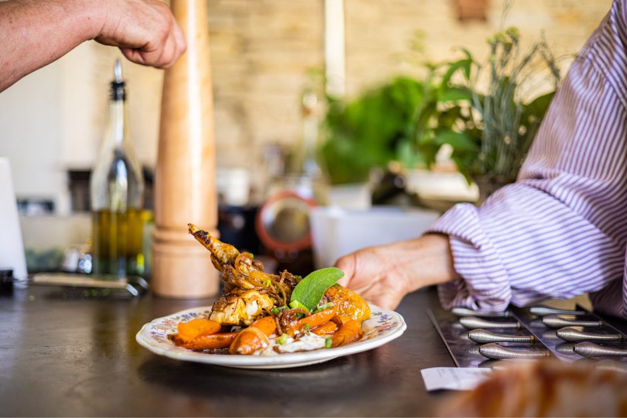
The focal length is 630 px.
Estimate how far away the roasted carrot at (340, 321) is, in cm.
72.7
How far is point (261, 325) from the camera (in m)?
0.66
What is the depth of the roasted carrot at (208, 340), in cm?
65.9
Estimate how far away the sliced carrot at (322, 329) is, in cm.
71.0
